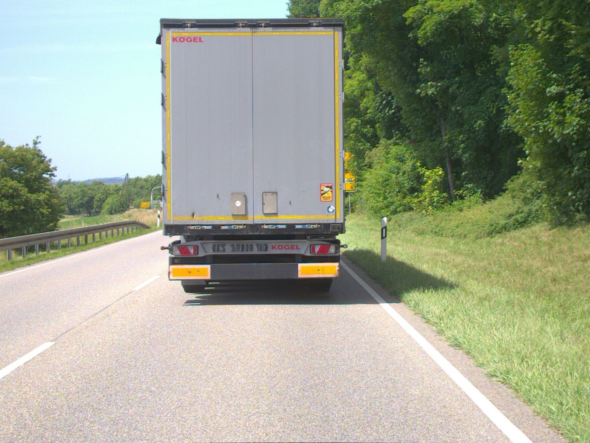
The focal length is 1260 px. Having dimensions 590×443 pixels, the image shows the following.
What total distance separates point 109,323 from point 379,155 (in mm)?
61290

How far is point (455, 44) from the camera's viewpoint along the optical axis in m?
51.7

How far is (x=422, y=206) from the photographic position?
5858 centimetres

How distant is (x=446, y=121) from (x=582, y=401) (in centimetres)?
4678

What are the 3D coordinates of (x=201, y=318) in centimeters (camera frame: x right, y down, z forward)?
(-118, 122, 1602)

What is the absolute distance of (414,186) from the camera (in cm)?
5792

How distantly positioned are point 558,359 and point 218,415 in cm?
377

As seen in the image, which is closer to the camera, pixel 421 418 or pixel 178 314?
pixel 421 418

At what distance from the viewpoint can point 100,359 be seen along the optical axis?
1193 centimetres

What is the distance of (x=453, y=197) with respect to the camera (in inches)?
2029

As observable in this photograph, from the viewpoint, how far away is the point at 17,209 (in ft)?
142

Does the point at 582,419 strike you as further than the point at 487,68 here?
No

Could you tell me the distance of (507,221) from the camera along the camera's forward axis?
4039 centimetres

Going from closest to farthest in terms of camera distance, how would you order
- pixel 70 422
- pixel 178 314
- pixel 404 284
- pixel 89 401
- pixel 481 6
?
pixel 70 422 < pixel 89 401 < pixel 178 314 < pixel 404 284 < pixel 481 6

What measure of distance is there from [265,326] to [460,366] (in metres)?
3.95

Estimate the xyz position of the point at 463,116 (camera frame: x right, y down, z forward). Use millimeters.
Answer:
(7019, -4327, 52686)

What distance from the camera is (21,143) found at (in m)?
45.1

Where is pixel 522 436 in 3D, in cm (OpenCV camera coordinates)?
(147, 138, 816)

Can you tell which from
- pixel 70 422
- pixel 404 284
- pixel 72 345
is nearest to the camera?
pixel 70 422

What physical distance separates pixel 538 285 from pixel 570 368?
1135 cm

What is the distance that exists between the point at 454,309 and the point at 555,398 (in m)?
6.53

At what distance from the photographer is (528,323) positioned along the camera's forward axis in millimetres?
14106

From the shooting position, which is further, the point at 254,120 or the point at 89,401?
the point at 254,120
